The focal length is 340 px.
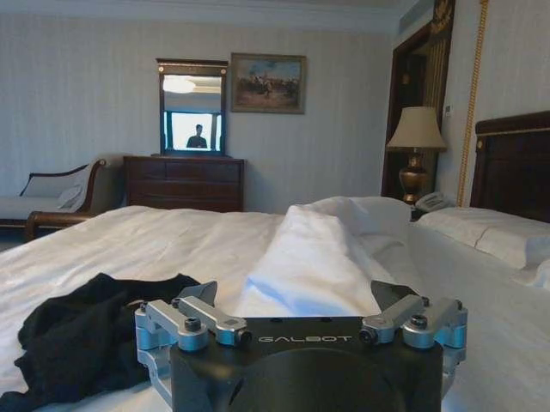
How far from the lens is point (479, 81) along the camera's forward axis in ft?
6.999

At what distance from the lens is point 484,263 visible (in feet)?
4.079

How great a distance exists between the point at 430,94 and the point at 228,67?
2010 mm

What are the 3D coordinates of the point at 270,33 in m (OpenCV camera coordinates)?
(-0.064, -1.842, 3.514)

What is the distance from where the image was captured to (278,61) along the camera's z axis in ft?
11.679

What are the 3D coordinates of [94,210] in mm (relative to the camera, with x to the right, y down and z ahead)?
(-1691, 4, 3125)

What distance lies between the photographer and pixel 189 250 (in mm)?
1116

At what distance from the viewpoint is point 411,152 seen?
260.1 cm

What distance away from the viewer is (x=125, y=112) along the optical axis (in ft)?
11.736

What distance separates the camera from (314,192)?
3805 millimetres

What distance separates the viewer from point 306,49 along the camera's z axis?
140.06 inches

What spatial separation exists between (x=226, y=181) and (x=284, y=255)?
9.611 ft

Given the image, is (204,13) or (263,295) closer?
(263,295)

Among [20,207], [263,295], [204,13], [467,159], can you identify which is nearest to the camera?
[263,295]

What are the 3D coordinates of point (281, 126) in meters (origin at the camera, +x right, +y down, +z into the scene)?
(0.055, -0.909, 3.677)

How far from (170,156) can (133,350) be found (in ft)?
10.488

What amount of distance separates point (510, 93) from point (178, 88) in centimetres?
293.4

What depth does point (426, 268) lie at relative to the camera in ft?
3.822

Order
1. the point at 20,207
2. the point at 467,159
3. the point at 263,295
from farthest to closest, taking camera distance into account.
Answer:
1. the point at 20,207
2. the point at 467,159
3. the point at 263,295

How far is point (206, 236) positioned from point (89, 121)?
3.037 m

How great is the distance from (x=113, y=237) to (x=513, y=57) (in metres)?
2.217

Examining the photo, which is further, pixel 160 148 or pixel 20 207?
pixel 160 148

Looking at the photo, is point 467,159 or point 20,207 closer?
point 467,159
